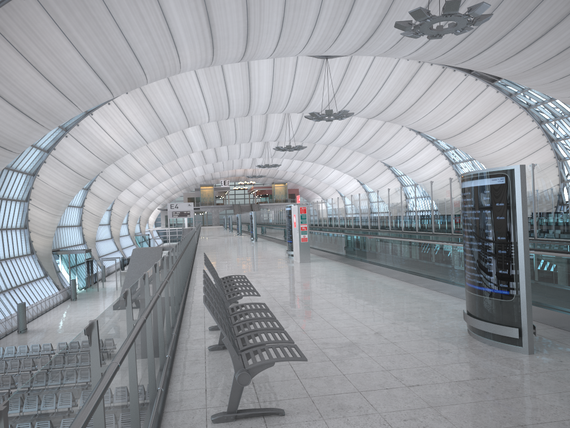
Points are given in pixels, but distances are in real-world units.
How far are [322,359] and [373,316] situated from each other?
219cm

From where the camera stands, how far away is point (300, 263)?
606 inches

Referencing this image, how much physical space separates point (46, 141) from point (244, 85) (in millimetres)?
16215

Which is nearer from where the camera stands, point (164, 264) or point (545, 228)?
point (164, 264)

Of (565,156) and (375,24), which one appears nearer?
(375,24)

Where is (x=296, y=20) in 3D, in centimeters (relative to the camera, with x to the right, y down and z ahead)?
(65, -1040, 2661)

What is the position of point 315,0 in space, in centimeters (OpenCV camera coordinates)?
(158, -1092, 2524)

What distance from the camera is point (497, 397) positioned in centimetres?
382

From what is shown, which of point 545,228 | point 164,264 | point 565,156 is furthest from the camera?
point 565,156

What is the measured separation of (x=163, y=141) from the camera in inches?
2320

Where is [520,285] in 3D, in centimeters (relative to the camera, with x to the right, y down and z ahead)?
(235, 71, 492)

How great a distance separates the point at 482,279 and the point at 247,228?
42.6 metres

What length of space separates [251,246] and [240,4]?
12.1 metres

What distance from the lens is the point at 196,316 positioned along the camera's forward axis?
7555mm

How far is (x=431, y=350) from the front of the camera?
5.19m

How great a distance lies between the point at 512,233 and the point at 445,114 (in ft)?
148

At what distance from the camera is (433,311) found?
719 centimetres

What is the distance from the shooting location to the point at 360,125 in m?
62.4

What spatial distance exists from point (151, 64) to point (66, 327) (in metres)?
17.3

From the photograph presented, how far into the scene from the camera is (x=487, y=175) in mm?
5189

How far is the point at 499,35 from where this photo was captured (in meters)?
28.9

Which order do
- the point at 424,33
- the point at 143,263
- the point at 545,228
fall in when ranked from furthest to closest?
the point at 143,263, the point at 424,33, the point at 545,228

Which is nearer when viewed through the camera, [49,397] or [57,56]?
[49,397]
